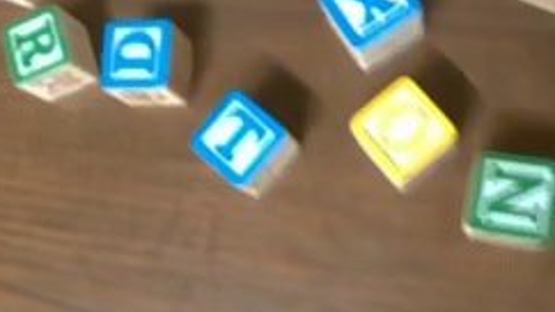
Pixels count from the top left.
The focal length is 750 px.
the yellow-topped cube at (404, 134) aperture needed ... 3.0 centimeters
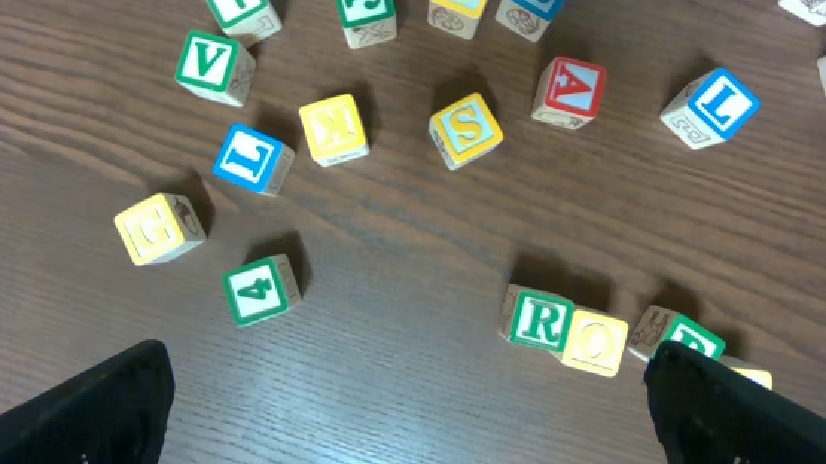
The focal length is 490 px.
the yellow cube at (331, 118) aperture needed ... 3.0 centimeters
